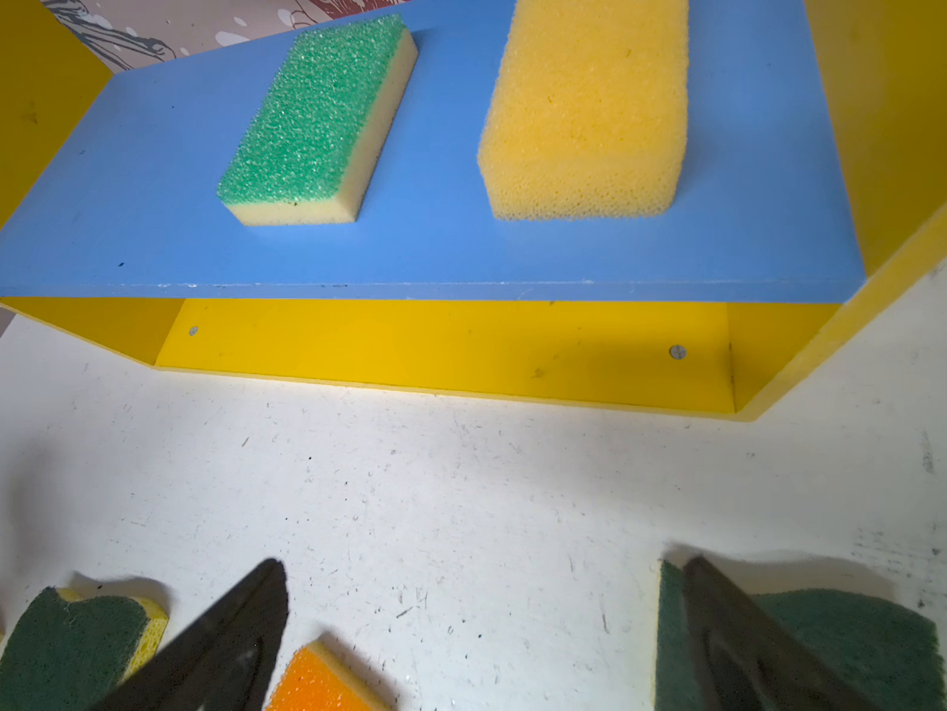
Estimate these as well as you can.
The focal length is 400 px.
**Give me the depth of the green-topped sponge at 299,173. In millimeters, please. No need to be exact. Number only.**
181

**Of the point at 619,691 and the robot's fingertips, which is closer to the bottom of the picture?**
The point at 619,691

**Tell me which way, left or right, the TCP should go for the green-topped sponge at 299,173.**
left

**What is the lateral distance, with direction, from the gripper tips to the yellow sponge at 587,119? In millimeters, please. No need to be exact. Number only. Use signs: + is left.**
-38

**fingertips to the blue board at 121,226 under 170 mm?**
Nope

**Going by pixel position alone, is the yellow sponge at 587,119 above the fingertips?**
Yep

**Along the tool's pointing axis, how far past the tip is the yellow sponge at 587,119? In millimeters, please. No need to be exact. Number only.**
98

